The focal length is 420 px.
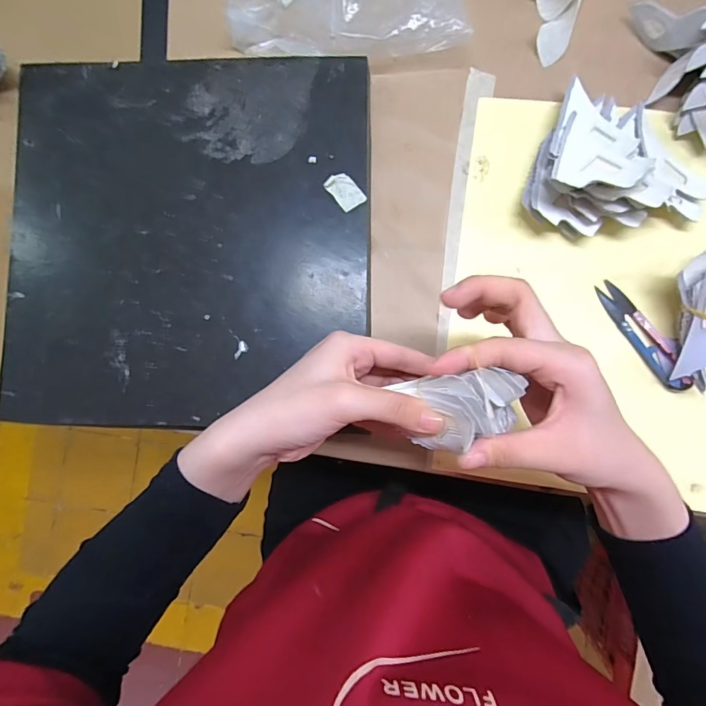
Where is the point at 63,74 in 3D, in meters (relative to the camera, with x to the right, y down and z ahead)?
(-0.245, -0.235, 0.355)

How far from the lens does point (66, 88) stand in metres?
0.353

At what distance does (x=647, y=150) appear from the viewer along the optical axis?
33.4cm

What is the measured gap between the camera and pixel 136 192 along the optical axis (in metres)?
0.342

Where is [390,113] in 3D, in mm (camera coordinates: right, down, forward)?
(32, -205, 359)

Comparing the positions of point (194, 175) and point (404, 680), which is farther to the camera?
point (194, 175)

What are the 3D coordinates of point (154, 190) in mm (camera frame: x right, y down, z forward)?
(-162, -133, 343)

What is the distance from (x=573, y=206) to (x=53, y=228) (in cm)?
41.8

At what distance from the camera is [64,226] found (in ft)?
1.123

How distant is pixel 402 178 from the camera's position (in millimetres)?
357

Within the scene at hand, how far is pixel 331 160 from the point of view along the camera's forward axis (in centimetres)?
33.9

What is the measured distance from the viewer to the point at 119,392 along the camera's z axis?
337 mm

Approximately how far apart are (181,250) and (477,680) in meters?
0.347

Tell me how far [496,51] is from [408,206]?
15.2cm

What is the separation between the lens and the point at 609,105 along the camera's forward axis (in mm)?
339

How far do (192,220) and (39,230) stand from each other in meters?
0.129

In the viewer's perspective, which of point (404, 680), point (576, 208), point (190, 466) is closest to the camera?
point (404, 680)

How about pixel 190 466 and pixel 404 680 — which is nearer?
pixel 404 680

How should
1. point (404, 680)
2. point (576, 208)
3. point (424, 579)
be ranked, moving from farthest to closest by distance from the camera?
point (576, 208), point (424, 579), point (404, 680)

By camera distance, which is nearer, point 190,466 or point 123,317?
point 190,466

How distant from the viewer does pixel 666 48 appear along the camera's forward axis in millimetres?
335

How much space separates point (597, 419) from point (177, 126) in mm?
375

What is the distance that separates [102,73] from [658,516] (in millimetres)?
528
